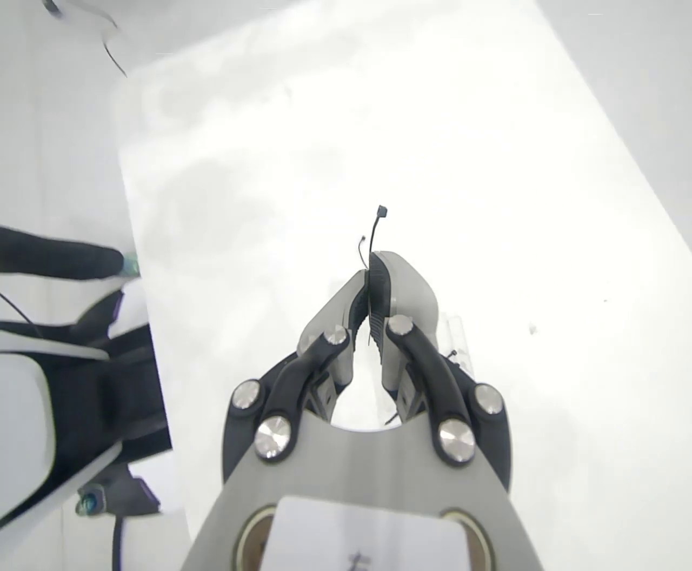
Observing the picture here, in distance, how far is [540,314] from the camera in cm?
25.6

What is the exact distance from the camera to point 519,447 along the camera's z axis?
0.783ft

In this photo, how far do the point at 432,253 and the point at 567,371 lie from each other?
0.591 ft

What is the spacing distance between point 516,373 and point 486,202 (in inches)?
7.45

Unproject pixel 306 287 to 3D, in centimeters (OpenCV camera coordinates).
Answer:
(-7.1, 2.4, 28.3)

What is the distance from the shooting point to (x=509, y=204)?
0.28 metres

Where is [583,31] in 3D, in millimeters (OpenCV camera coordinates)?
(290, -316, 321)

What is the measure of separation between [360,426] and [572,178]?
14.31 inches

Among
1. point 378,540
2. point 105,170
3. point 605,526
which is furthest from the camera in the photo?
point 105,170

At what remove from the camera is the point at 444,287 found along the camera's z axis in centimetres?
26.9

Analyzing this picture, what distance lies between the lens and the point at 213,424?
0.27m

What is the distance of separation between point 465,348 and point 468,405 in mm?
211

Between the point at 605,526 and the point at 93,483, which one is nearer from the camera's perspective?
the point at 605,526

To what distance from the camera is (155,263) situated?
303 mm

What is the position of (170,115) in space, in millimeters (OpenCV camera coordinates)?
(-271, -209, 333)

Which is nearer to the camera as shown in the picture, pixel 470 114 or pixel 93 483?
pixel 470 114

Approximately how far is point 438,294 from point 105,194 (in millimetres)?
1505

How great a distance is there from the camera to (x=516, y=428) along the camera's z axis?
0.24 m

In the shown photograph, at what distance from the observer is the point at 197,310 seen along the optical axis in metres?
0.29

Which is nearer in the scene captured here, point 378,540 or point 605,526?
point 378,540

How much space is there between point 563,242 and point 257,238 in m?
0.35

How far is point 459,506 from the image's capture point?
47mm

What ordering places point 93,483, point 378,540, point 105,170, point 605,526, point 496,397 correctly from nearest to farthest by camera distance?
point 378,540 → point 496,397 → point 605,526 → point 93,483 → point 105,170
